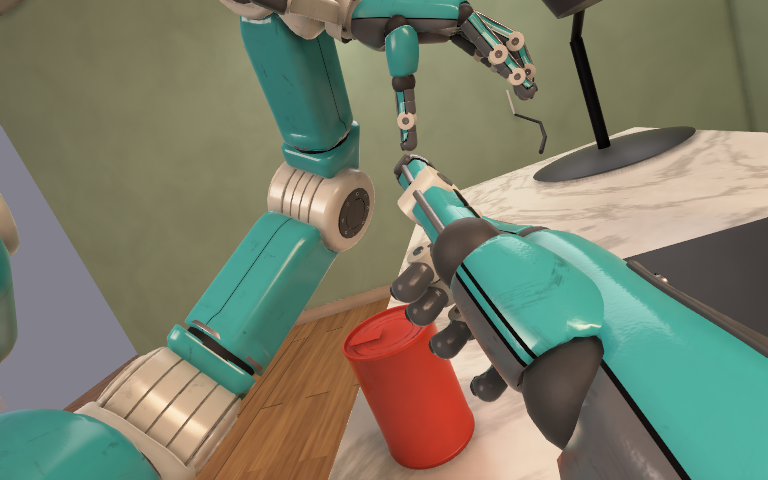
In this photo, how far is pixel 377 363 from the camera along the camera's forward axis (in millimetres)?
248

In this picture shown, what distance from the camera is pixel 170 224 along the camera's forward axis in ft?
9.47

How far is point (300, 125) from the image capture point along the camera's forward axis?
0.32 meters

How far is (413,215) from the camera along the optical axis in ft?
0.30

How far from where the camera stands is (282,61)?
0.904ft

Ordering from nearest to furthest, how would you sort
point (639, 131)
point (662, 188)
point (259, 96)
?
1. point (662, 188)
2. point (639, 131)
3. point (259, 96)

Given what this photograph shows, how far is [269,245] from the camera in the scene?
1.116 feet

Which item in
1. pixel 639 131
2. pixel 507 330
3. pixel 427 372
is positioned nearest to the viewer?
pixel 507 330

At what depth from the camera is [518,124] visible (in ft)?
7.58

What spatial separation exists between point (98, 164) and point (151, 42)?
96.7cm

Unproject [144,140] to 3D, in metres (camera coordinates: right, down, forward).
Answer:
(-1.650, -0.686, 2.727)

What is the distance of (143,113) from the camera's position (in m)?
2.67

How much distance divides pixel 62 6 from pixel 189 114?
1036mm

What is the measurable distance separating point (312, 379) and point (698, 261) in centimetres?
197.3

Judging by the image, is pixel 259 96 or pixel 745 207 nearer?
pixel 745 207

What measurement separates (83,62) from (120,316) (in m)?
1.90

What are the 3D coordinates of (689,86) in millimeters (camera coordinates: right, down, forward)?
(1637, -823, 2121)

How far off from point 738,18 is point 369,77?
1.90 m

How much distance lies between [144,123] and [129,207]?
63.8 cm

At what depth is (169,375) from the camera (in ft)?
0.94

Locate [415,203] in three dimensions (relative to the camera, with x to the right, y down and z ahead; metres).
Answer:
(0.007, -0.008, 0.090)

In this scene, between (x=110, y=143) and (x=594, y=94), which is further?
(x=110, y=143)

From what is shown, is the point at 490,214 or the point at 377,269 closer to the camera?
the point at 490,214
